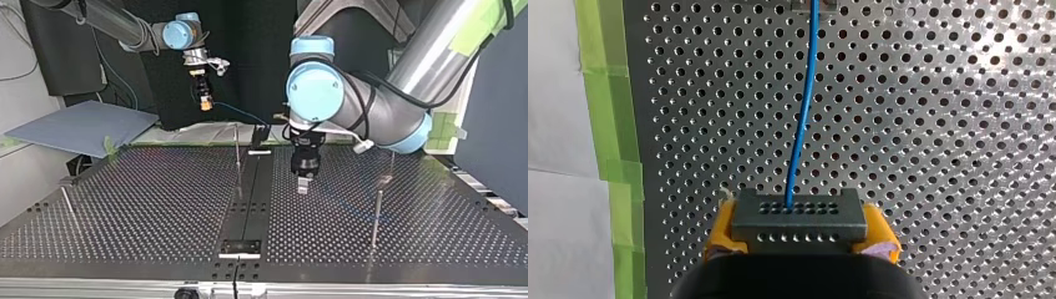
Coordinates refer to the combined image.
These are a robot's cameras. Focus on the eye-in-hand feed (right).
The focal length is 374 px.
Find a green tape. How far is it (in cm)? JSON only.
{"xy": [608, 125], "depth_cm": 40.6}
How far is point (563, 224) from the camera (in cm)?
45.7
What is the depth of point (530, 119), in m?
0.414
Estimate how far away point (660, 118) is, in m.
0.397
